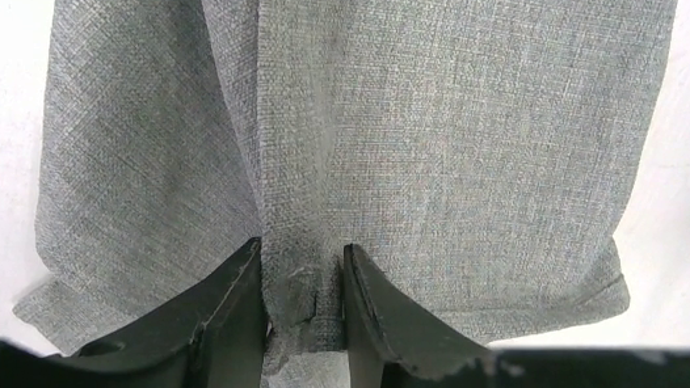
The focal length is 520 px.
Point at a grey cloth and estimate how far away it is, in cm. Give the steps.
Pixel: (432, 72)
Edge pixels: (44, 123), (627, 199)
Size in the image = sqrt((627 - 44)^2 + (199 - 123)^2) = 588 px
Real size: about 20.3 cm
Distance from the camera = focal length * real size / size in the image = 520 * 20.3 / 588 = 18.0 cm
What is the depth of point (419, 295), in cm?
18.9
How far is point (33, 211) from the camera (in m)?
0.166
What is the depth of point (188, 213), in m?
0.174
